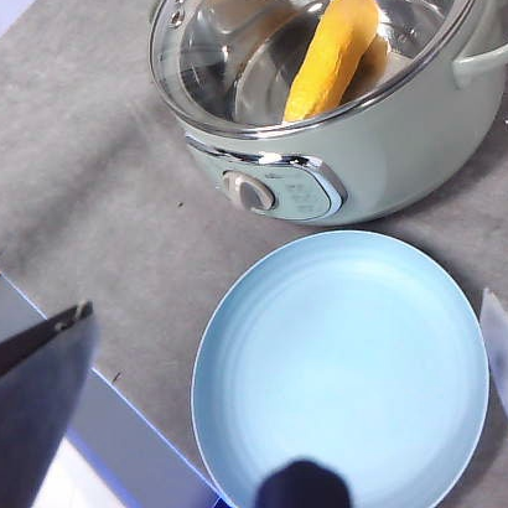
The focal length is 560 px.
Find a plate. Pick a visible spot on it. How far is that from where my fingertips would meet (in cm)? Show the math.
Where the fingertips would meet: at (294, 316), depth ≈ 13.4 cm
Plate: at (341, 358), depth ≈ 38.4 cm
Forward = object depth − fingertip depth = 38.4 − 13.4 = 25.0 cm
Right of the fingertips ≈ 3.2 cm
Down from the fingertips ≈ 7.7 cm
Total distance = √(forward² + right² + down²) = √(25.0² + 3.2² + 7.7²) = 26.4 cm
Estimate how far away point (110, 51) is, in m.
0.678
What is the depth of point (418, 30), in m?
0.443
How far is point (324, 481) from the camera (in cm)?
35.1
